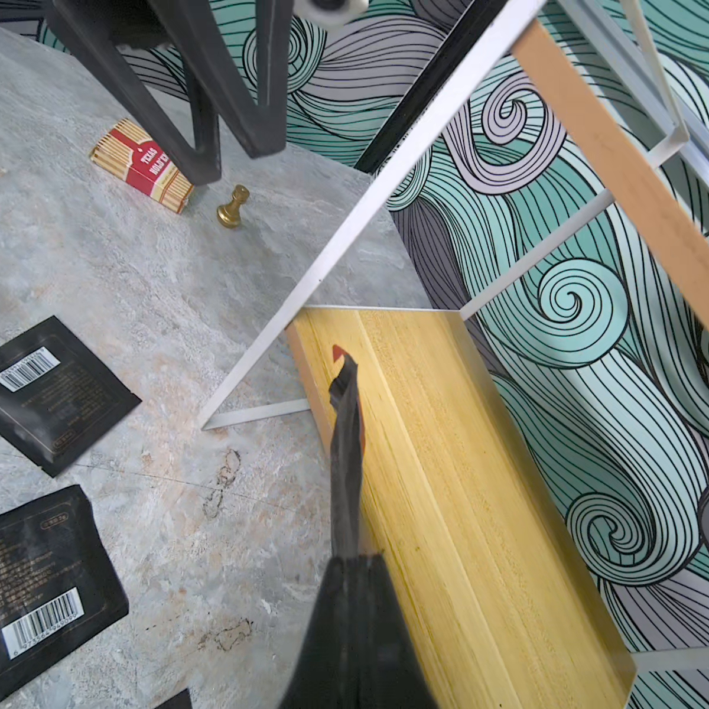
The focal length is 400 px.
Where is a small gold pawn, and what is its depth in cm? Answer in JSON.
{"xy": [230, 210], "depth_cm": 45.6}
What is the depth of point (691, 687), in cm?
48.8
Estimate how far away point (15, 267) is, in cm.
30.9
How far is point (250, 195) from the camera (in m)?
0.517
